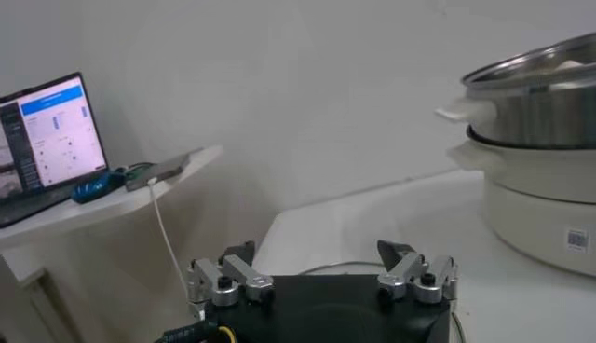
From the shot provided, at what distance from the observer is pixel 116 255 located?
0.943 m

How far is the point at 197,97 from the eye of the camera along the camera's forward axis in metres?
0.739

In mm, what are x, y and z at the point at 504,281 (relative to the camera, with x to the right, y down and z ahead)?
(233, 122, 347)

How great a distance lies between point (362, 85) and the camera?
667mm

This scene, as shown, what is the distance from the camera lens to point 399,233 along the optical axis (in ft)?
1.676

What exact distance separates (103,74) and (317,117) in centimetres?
55.0

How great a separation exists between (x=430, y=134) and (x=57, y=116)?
2.839 feet

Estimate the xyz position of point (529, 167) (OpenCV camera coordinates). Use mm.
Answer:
(238, -7, 316)

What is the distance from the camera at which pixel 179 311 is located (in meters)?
0.969

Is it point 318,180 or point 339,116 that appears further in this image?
point 318,180

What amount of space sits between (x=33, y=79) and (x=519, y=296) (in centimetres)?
112.1

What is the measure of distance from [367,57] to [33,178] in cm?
83.5

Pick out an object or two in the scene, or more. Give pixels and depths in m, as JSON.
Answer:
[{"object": "laptop", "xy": [47, 140], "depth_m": 0.723}]

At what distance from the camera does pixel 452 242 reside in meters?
0.443

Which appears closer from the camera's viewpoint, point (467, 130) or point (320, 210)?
point (467, 130)

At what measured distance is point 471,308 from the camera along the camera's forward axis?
32.6 centimetres

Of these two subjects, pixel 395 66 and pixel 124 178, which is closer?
pixel 124 178

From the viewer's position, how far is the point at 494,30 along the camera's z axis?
59.4 cm
